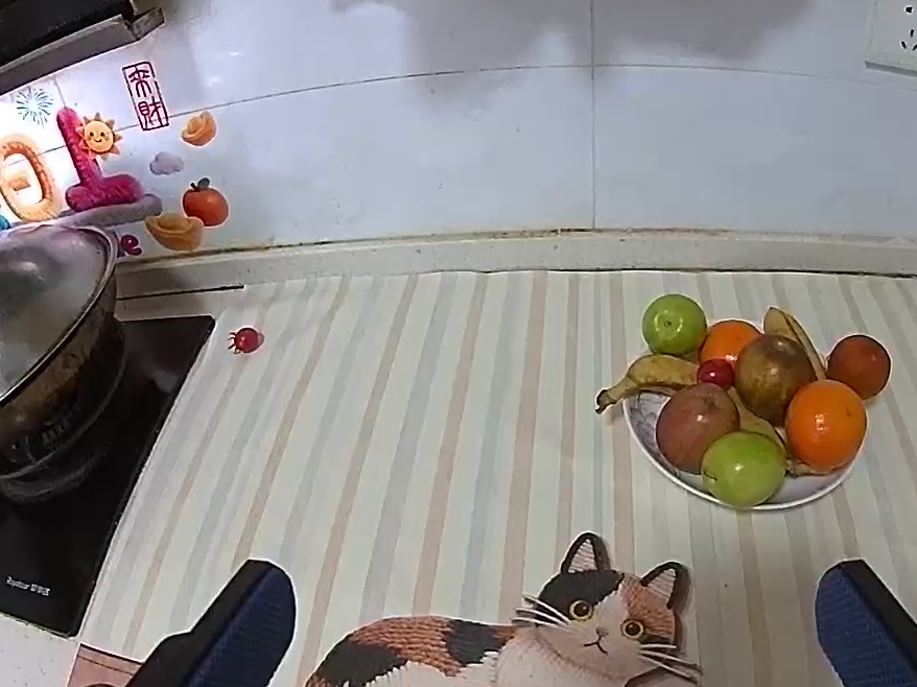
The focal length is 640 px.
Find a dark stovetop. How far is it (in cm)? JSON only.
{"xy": [27, 562], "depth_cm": 43.5}
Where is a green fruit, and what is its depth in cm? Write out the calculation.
Pixel: (672, 326)
Opposite edges: (642, 325), (707, 325)
Size in the image = 707 - 642 = 65 px
Real size ~ 5.4 cm
Distance from the camera = focal length * real size / size in the image = 640 * 5.4 / 65 = 53.2 cm
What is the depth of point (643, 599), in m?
0.42
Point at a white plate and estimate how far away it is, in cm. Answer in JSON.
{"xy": [642, 410], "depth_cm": 51.9}
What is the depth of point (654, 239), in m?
0.65
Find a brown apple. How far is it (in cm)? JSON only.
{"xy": [770, 369], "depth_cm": 45.5}
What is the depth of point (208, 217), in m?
0.65
